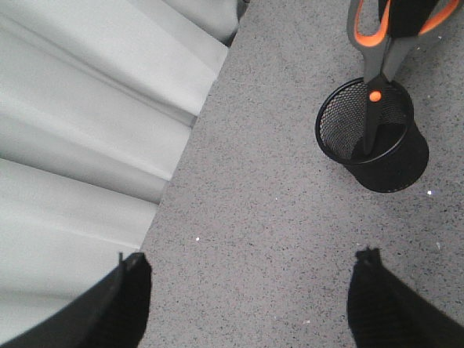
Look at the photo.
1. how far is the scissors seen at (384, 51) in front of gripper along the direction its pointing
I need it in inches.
Approximately 9 inches.
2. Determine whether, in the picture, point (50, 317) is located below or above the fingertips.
Below.
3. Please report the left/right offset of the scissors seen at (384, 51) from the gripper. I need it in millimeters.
Right by 107 millimeters.
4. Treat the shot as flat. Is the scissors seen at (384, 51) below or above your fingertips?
Above.
